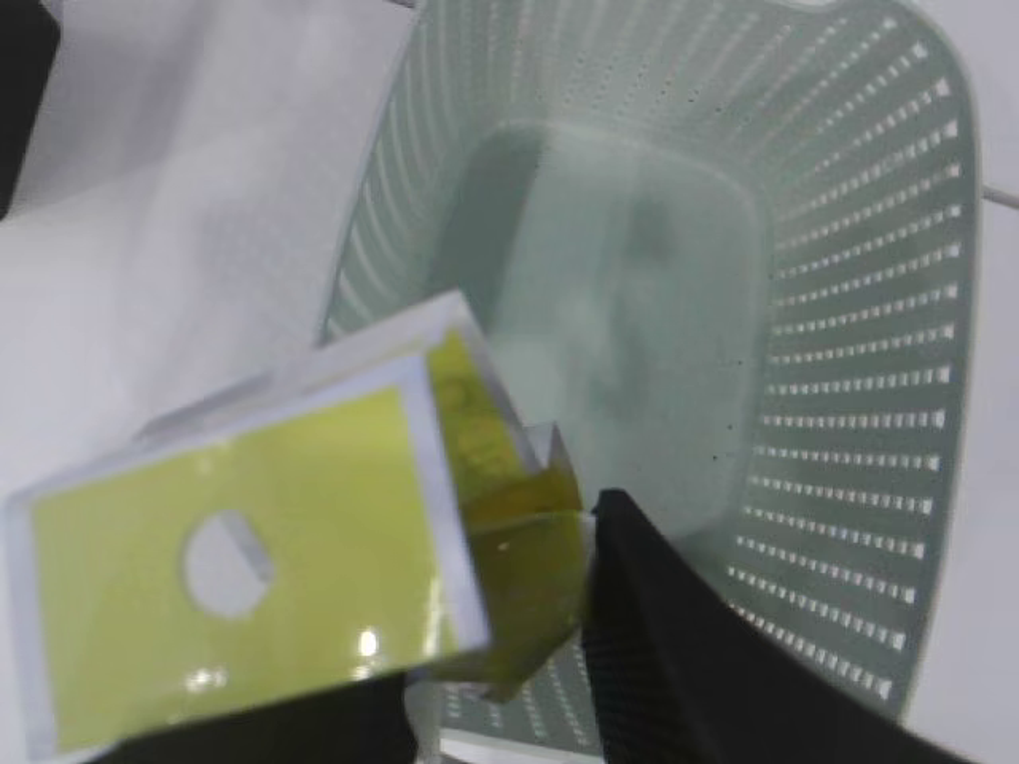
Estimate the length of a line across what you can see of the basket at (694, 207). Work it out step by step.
True span ≈ 15.4 cm
Opposite edges: (342, 251), (966, 373)
Span in the image = √((966 - 342)² + (373 - 251)²) = 636 px
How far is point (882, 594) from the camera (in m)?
0.194
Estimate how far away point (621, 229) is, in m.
0.278
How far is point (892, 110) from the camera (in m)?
0.226
